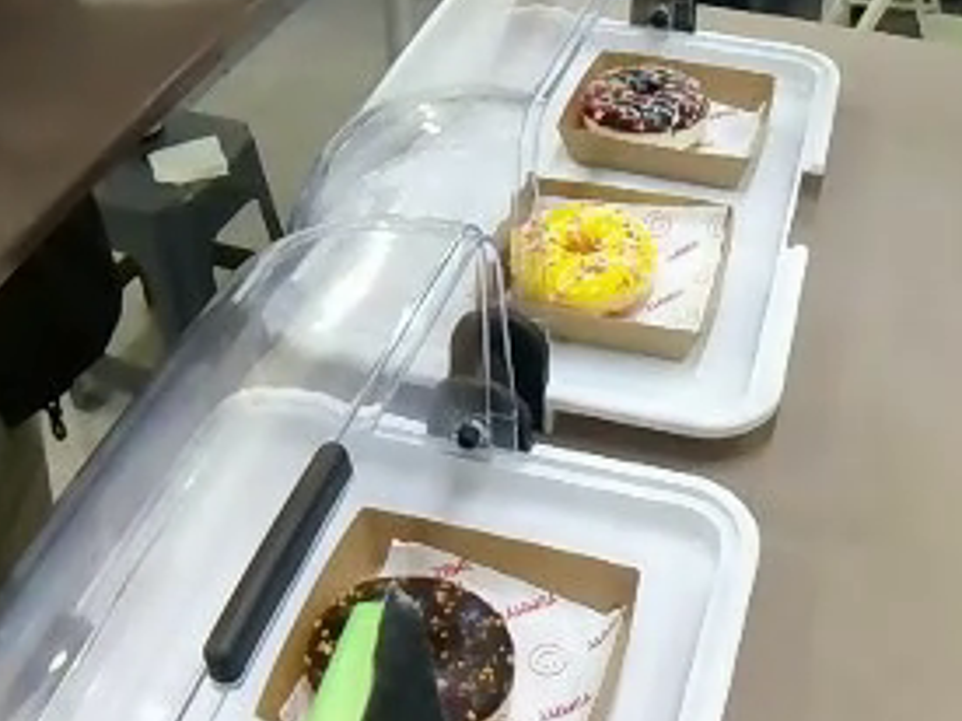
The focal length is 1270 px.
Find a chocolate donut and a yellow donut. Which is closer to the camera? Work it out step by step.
Chocolate donut: at (645, 96), depth ≈ 93.7 cm
Yellow donut: at (582, 260), depth ≈ 76.7 cm
Depths: 76.7 < 93.7
Answer: yellow donut
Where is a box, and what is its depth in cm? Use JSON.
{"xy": [715, 166], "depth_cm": 88.6}
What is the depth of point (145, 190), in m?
1.686
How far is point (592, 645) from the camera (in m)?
0.576
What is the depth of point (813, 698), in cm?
56.8
